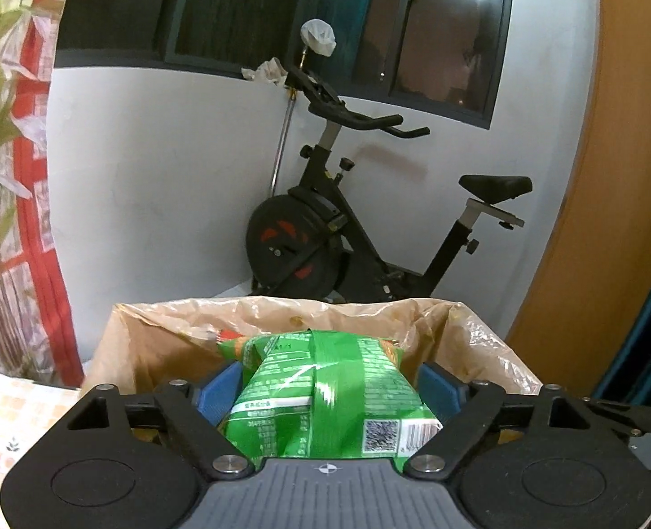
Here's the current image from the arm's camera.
**Question:** Determine the distance from point (196,191) to point (178,204). Measure in meters. Just the number.
**Answer:** 0.09

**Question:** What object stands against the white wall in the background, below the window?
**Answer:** It is a black exercise bike.

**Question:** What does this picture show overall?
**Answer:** A black gripper with blue pads is positioned at a green packet in a plastic-lined container, with an exercise bike by a white wall behind it.

**Question:** depth from camera for point (258,19)
Measure in meters. Just the number.
**Answer:** 1.25

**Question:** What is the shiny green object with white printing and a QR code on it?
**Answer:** A packaged snack bag

**Question:** What depth would a depth sensor at the camera report for the green chip bag located at (332,403) in meters? Just the number.
**Answer:** 0.12

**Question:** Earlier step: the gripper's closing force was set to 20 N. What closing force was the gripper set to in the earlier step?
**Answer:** 20 N

